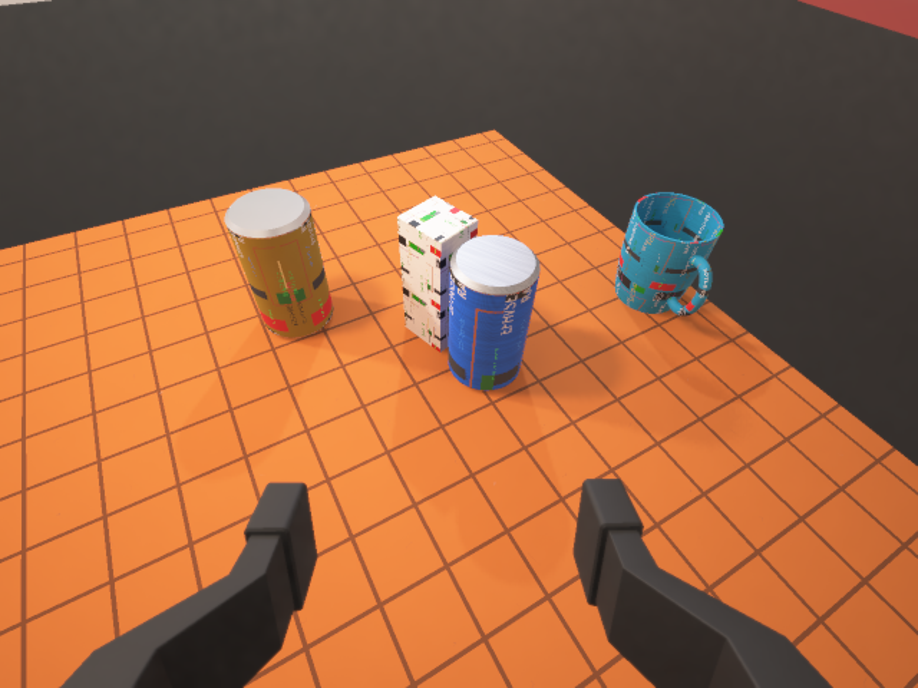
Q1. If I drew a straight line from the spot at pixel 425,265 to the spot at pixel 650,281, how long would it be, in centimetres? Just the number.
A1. 22

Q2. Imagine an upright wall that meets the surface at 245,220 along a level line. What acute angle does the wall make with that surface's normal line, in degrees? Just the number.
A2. 1

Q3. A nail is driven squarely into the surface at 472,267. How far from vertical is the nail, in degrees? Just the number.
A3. 0

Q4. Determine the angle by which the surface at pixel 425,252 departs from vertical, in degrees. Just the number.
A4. 0

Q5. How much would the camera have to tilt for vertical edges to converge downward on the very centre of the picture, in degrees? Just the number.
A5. 41

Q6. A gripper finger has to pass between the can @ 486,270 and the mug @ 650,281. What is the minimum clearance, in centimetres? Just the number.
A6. 13

